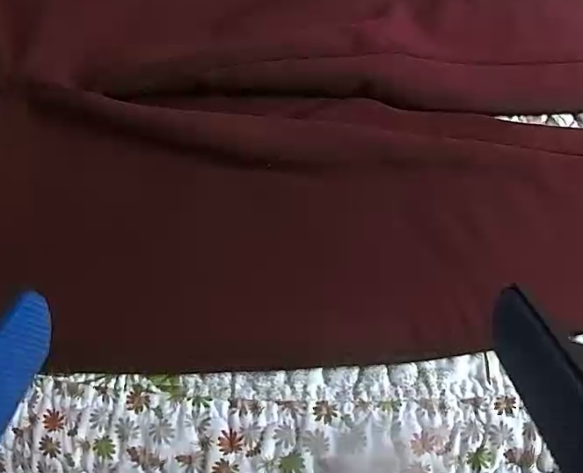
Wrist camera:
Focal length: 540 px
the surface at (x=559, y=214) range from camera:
31.5 centimeters
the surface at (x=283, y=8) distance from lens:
38.1 centimeters
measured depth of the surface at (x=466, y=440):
26.1 centimeters
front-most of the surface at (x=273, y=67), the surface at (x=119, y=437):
the surface at (x=119, y=437)
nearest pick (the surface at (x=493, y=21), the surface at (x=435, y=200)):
the surface at (x=435, y=200)
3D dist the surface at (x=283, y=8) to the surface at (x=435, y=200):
18.6 centimeters
